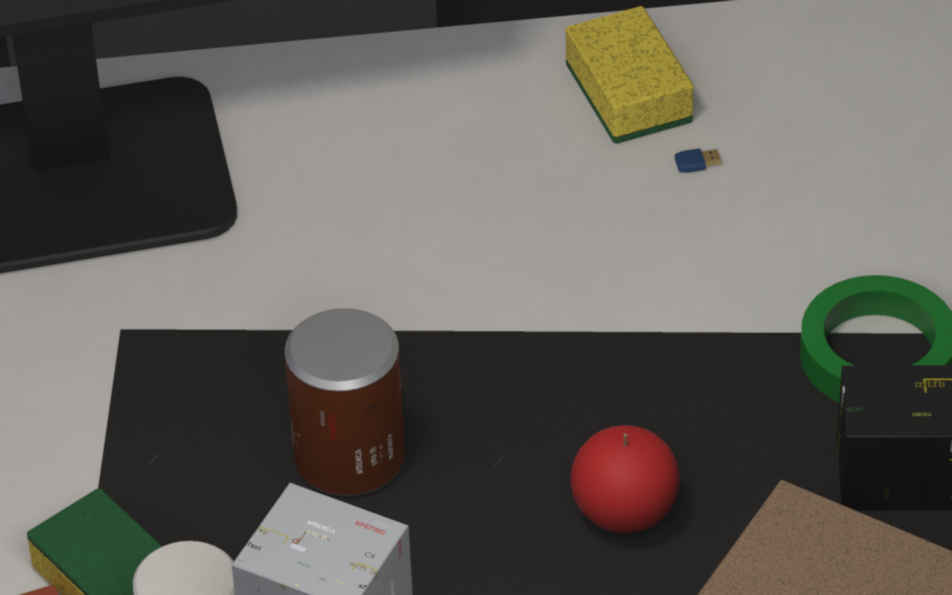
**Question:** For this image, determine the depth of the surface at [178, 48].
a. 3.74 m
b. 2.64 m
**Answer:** a. 3.74 m

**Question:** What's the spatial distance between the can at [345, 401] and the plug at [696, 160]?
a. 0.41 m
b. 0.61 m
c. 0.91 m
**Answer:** a. 0.41 m

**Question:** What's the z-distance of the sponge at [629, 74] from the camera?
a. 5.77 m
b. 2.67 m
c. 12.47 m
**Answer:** b. 2.67 m

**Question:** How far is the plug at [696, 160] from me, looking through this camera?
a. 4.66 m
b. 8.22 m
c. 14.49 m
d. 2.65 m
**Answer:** d. 2.65 m

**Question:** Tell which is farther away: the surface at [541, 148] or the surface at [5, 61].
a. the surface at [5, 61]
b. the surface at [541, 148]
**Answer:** a. the surface at [5, 61]

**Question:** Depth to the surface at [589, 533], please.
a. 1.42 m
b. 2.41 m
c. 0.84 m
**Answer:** b. 2.41 m

